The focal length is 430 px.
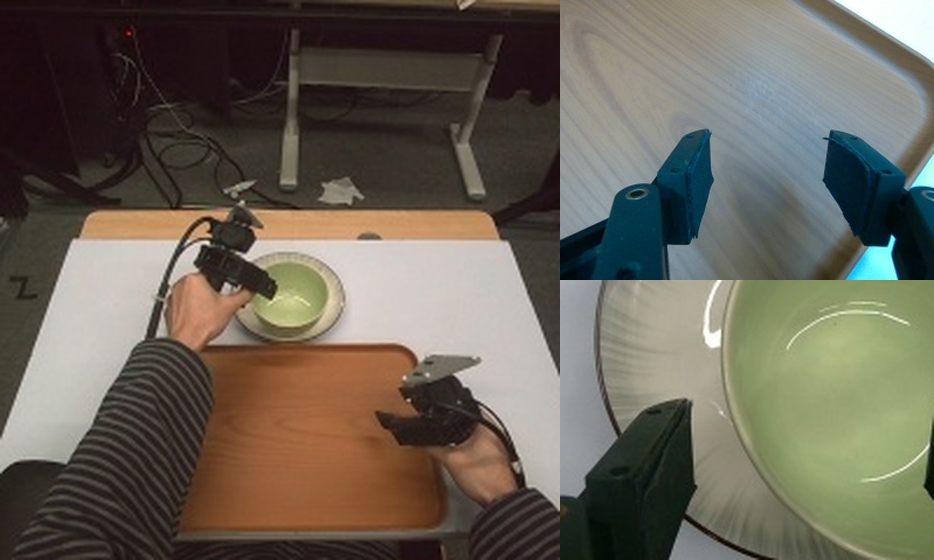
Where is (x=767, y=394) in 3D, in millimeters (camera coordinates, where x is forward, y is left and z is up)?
(185, -9, 11)

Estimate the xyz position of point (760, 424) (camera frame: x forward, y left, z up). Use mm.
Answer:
(177, -6, -2)

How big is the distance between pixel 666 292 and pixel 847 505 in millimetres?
115

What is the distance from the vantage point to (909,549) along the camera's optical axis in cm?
12.8

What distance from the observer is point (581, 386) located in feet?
0.618

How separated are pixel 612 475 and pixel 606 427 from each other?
12.0 cm

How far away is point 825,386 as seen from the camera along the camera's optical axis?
191 mm

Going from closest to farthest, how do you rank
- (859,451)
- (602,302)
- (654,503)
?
(654,503) < (602,302) < (859,451)

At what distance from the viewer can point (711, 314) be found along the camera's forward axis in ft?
0.625

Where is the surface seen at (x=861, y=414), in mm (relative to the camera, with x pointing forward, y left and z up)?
(191, -51, 3)

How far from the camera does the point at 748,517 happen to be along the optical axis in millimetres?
169

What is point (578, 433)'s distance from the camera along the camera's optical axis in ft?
0.607

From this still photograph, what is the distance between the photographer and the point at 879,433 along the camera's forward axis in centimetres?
19.0

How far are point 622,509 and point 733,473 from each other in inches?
4.33

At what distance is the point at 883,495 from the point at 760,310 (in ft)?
0.299

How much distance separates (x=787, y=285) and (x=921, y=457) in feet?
0.313

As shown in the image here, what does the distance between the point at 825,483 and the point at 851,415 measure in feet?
0.108

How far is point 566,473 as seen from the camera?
0.598ft

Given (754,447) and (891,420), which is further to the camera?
(891,420)

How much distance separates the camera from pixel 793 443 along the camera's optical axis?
7.30 inches

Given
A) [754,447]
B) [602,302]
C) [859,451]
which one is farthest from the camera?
[859,451]

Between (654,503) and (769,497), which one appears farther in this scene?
(769,497)

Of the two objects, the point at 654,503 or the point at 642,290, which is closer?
the point at 654,503
